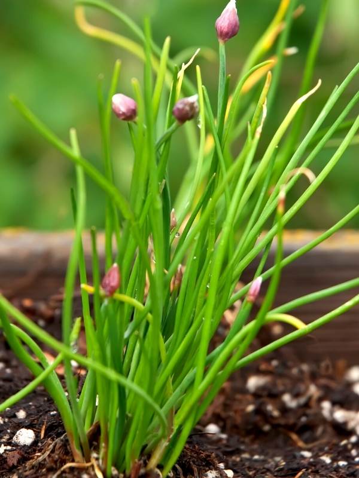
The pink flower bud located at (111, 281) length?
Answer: 0.013 m
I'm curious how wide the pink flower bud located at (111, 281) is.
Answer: 0.007 m
